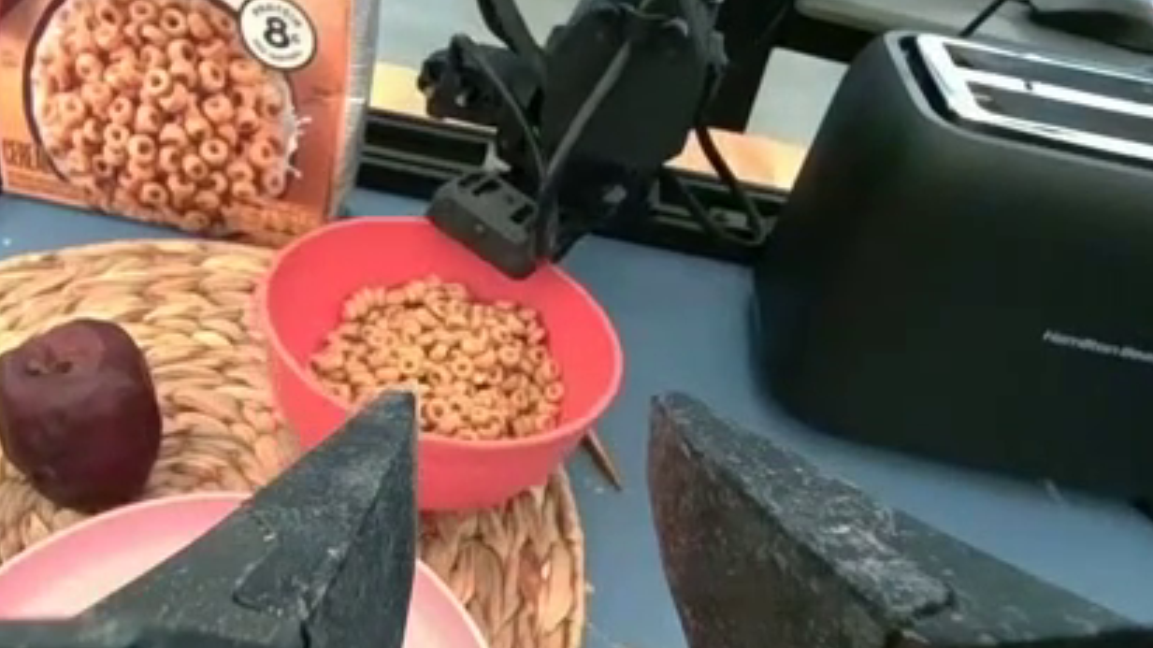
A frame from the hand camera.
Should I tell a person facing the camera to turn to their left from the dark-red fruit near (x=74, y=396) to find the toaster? Yes
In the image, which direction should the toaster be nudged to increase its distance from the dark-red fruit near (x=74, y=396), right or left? Right
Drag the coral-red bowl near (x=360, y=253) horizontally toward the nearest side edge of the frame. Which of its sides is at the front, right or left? Left
